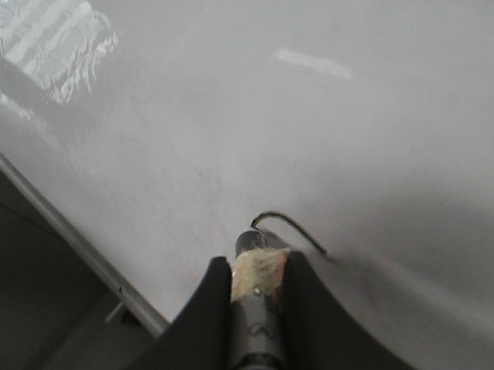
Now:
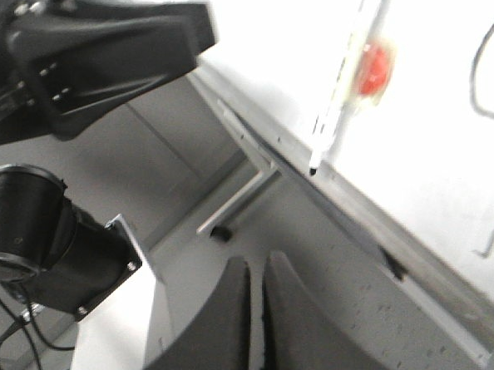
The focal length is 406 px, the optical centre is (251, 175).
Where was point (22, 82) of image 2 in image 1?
moved
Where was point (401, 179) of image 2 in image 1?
hidden
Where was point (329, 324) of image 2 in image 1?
on the gripper
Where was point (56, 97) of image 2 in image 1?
moved
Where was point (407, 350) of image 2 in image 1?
out of view
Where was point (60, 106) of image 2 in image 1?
moved
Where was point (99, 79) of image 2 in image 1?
moved
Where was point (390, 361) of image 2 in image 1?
out of view
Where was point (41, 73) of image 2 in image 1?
moved
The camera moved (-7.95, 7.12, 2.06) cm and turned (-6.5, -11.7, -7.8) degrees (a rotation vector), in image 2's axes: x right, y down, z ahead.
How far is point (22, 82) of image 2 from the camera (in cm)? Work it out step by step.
In image 1: it moved, so can't triangulate
Depth by eye ≈ 18.0 cm
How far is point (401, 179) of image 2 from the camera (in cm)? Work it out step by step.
In image 1: hidden, so can't triangulate
Depth by eye ≈ 24.9 cm
